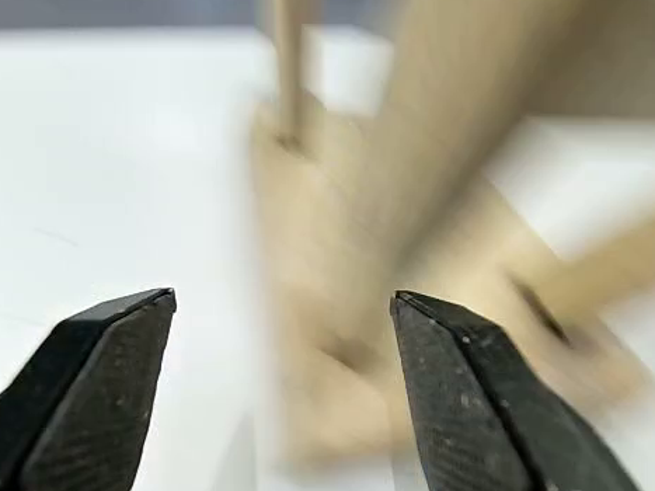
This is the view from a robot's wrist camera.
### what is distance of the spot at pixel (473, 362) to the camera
65 millimeters

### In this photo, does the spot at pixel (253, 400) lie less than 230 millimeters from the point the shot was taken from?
Yes

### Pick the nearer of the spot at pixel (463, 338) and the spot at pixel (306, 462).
The spot at pixel (463, 338)

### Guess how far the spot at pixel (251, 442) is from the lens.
135 millimeters

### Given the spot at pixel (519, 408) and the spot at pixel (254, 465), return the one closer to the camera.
The spot at pixel (519, 408)

